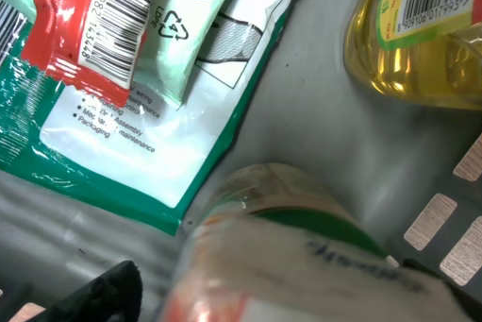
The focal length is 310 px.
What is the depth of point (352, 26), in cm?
12.9
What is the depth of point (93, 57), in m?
0.090
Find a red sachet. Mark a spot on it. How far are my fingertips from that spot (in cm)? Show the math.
Where the fingertips would meet: pixel (267, 276), depth ~ 9.5 cm
Red sachet: pixel (82, 46), depth ~ 8.9 cm
Ahead = object depth - fingertip depth = 8.9 - 9.5 = -0.6 cm
Right of the fingertips ~ -5.4 cm
Down from the fingertips ~ -6.9 cm
Straight-line distance = sqrt(ahead**2 + right**2 + down**2) = sqrt((-0.6)**2 + (-5.4)**2 + (-6.9)**2) = 8.8 cm
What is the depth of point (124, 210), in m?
0.134
